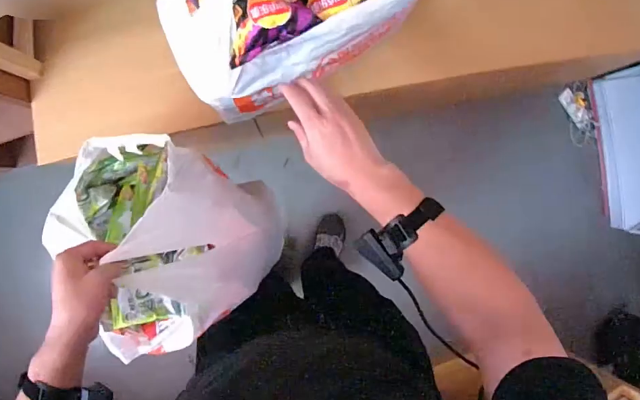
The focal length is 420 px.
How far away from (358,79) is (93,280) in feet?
2.377

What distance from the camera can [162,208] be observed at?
1.727ft

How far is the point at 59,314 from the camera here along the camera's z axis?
36.2cm

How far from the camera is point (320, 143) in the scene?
482 mm

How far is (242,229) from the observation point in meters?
0.591

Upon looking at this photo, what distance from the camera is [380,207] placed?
486mm

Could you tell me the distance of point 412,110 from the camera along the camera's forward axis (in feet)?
7.338

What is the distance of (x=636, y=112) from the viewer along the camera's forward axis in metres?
1.503

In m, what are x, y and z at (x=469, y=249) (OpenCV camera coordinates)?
(0.162, 0.056, 0.431)

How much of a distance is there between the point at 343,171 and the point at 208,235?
0.691 feet

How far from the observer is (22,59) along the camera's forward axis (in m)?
0.659

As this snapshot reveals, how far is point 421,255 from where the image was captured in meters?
0.465

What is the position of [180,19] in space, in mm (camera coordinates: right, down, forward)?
(-181, -232, 481)

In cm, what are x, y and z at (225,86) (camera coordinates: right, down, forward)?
(-12.4, -14.8, 52.2)
